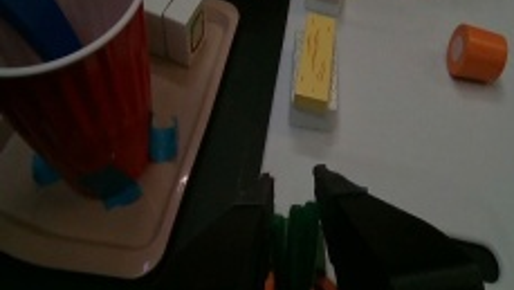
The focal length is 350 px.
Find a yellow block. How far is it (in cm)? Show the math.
Position in the image: (313, 91)
Opposite edges: (310, 108), (323, 17)
Apparent size = sqrt((323 - 310)^2 + (108 - 17)^2) = 92 px
Real size ≈ 7.0 cm
Depth = focal length * real size / apparent size = 350 * 7.0 / 92 = 26.6 cm
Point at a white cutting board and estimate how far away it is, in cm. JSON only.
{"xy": [494, 167], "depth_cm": 28.4}
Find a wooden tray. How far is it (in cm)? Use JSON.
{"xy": [52, 228], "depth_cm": 22.3}
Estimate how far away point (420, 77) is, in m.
0.322
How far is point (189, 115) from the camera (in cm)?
27.3
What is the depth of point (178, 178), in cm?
24.3
